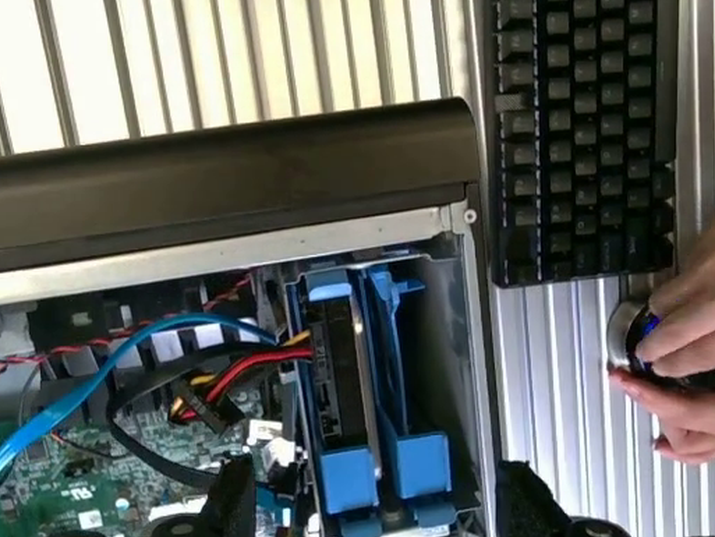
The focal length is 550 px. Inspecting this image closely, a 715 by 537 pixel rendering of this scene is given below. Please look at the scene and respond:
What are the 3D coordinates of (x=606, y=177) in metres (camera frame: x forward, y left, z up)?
(0.359, -0.160, 0.058)

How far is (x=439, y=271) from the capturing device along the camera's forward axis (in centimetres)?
24.7

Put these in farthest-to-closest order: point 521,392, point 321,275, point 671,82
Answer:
point 521,392, point 671,82, point 321,275

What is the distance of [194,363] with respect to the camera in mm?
232

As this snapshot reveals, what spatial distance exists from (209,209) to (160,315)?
0.286 feet

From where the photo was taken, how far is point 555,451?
1.398 ft

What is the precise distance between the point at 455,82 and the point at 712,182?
0.690 ft

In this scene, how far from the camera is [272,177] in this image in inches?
7.28

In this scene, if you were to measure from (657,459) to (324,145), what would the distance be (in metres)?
0.41

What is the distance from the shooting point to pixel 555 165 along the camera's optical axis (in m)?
0.35

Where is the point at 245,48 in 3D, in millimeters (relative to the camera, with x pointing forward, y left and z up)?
(337, 70, 138)

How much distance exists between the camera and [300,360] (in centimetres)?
22.2

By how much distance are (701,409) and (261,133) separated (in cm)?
37.0

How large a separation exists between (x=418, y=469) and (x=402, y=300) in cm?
7.7

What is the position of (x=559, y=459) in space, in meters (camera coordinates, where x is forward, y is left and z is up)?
(0.428, -0.155, -0.146)

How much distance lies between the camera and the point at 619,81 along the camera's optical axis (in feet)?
1.16

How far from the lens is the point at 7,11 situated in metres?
0.31

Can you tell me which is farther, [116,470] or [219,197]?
[116,470]

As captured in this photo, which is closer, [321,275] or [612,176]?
[321,275]

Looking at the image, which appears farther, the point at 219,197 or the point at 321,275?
the point at 321,275

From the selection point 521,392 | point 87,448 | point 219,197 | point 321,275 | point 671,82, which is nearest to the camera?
point 219,197

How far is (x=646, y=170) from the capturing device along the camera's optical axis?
0.36m
